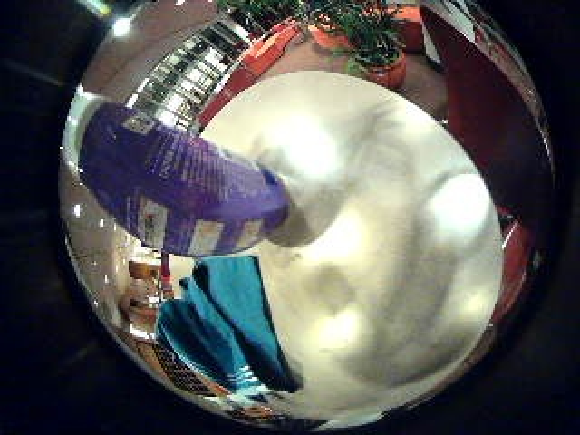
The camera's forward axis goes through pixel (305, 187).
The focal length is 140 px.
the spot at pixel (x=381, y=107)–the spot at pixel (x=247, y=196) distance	11.4 cm
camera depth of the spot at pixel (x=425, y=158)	6.6 cm
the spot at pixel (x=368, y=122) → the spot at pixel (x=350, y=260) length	9.7 cm
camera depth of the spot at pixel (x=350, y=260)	7.5 cm
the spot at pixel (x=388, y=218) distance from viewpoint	7.0 cm
